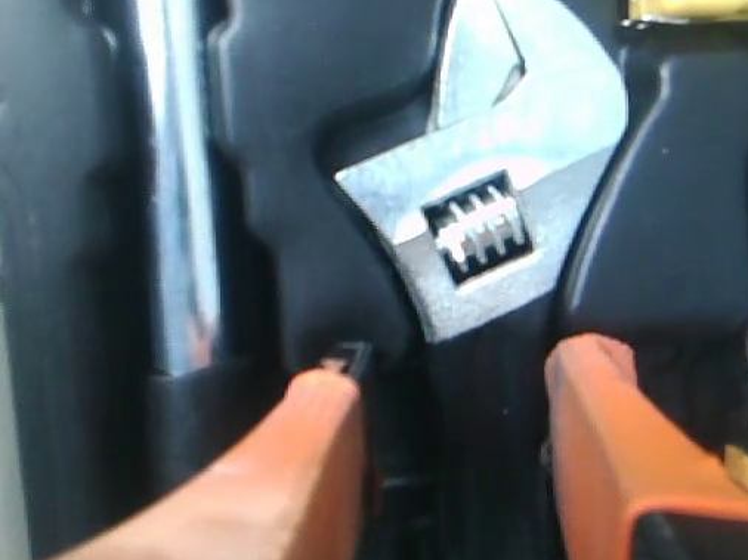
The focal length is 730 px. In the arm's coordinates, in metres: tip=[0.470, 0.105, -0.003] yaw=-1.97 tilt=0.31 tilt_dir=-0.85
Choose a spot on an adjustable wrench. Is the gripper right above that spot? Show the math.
Adjustable wrench: at (487, 217)
Spot straight below the gripper: (467, 394)
Error right in the image ~ 0.002 m
Error up in the image ~ 0.029 m
Image right, in the arm's axes = (cos(yaw), sin(yaw)) = (cos(-1.97), sin(-1.97)) = (-0.389, -0.921)
Image up, in the arm's axes = (-sin(yaw), cos(yaw)) = (0.921, -0.389)
Move = error right * image right + error up * image up = 0.002 * (-0.389, -0.921) + 0.029 * (0.921, -0.389) = (0.026, -0.013) m
New position = tip + move = (0.470, 0.105) + (0.026, -0.013) = (0.496, 0.092) m
Length of the move = sqrt(0.026**2 + (-0.013)**2) = 0.029 m
Lined up (within 0.02 m)? 0.029 >= 0.02, so no
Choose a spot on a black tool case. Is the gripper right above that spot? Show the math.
Black tool case: at (296, 55)
Spot straight below the gripper: (467, 394)
Error right in the image ~ -0.028 m
Error up in the image ~ 0.053 m
Image right, in the arm's axes = (cos(yaw), sin(yaw)) = (cos(-1.97), sin(-1.97)) = (-0.389, -0.921)
Image up, in the arm's axes = (-sin(yaw), cos(yaw)) = (0.921, -0.389)
Move = error right * image right + error up * image up = -0.028 * (-0.389, -0.921) + 0.053 * (0.921, -0.389) = (0.060, 0.005) m
New position = tip + move = (0.470, 0.105) + (0.060, 0.005) = (0.530, 0.110) m
Length of the move = sqrt(0.060**2 + 0.005**2) = 0.060 m
Lined up (within 0.02 m)? 0.060 >= 0.02, so no
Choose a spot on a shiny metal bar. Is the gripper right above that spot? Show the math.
Shiny metal bar: at (163, 130)
Spot straight below the gripper: (467, 394)
Error right in the image ~ -0.047 m
Error up in the image ~ 0.041 m
Image right, in the arm's axes = (cos(yaw), sin(yaw)) = (cos(-1.97), sin(-1.97)) = (-0.389, -0.921)
Image up, in the arm's axes = (-sin(yaw), cos(yaw)) = (0.921, -0.389)
Move = error right * image right + error up * image up = -0.047 * (-0.389, -0.921) + 0.041 * (0.921, -0.389) = (0.056, 0.027) m
New position = tip + move = (0.470, 0.105) + (0.056, 0.027) = (0.526, 0.132) m
Length of the move = sqrt(0.056**2 + 0.027**2) = 0.062 m
Lined up (within 0.02 m)? 0.062 >= 0.02, so no
